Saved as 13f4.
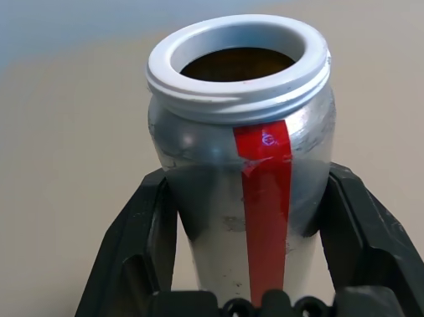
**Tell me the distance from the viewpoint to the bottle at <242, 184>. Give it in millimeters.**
79

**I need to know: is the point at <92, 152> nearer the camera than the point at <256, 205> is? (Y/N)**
N.

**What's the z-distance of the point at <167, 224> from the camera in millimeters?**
97

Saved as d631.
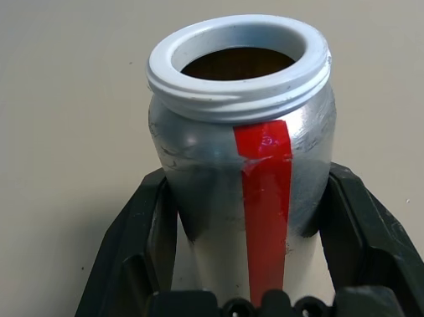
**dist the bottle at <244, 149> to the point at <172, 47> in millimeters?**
36

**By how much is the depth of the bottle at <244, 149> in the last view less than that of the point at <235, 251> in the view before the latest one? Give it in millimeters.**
22

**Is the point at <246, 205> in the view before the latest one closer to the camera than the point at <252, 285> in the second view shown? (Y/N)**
Y.

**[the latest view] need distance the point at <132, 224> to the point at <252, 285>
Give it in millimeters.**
46

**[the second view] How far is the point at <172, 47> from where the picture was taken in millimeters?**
89

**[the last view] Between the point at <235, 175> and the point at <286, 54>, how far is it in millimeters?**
38

